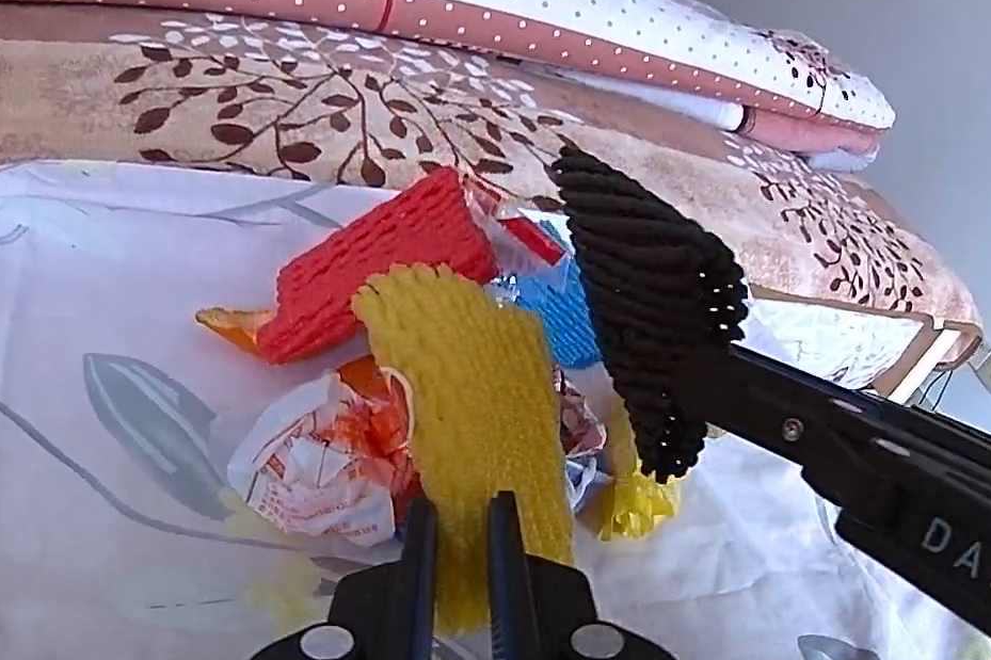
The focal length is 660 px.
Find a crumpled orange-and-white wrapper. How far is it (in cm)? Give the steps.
Position in the image: (329, 446)
Opposite edges: (306, 534), (334, 373)
Span in the image = √((334 − 306)² + (534 − 373)²) = 163 px
Physical span ≈ 5.1 cm
Distance = focal length × physical span / span in the image = 660 × 5.1 / 163 = 20.7 cm
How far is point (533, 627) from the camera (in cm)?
8.0
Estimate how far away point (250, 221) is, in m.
0.314
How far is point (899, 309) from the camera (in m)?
0.700
